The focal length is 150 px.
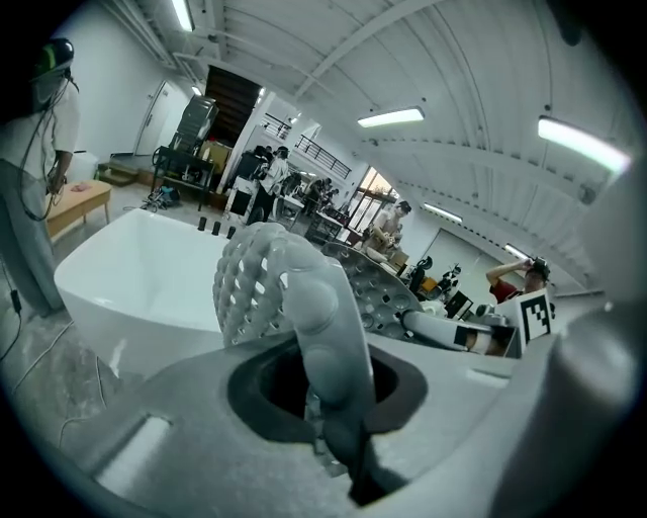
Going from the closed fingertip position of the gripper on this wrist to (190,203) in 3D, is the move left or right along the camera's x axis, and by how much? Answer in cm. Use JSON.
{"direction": "left", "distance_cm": 235.1}

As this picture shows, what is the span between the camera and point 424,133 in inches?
68.30

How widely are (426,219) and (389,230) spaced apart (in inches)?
172.36

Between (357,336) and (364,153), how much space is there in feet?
14.413

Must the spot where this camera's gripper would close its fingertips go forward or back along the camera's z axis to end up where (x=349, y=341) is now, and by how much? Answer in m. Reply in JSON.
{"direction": "back", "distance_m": 0.042}

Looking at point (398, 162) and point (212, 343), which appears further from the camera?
point (398, 162)

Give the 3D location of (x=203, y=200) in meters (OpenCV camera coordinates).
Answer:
(-2.301, -1.037, 2.412)

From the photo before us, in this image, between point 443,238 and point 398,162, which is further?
point 443,238

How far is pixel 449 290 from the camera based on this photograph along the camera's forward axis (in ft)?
11.071

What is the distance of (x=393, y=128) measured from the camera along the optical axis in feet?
6.843

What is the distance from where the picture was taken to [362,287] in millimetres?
183

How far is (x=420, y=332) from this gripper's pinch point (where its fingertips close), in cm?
10.5

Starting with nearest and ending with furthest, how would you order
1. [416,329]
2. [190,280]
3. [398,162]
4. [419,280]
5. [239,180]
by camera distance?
1. [416,329]
2. [190,280]
3. [419,280]
4. [239,180]
5. [398,162]

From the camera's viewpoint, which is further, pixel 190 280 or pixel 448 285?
pixel 448 285

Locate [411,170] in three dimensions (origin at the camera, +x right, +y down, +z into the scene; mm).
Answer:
(2148, -2038, 3116)

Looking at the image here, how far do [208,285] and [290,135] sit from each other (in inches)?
125.83

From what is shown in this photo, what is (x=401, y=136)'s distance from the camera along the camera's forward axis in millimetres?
2152

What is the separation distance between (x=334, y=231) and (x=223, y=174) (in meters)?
2.933

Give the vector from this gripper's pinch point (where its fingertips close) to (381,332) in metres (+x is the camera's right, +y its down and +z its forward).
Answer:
(0.065, 0.043, 0.061)

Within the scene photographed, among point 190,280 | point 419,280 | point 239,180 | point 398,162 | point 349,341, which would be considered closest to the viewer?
point 349,341

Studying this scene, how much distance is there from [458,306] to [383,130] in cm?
487.1

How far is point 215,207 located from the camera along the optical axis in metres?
2.572

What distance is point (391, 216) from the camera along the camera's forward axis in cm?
199.1

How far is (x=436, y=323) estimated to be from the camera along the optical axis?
0.424 ft

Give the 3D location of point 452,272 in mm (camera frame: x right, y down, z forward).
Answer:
(3635, 511, 3527)

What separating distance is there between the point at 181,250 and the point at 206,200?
2.615 meters

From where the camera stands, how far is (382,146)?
279.7cm
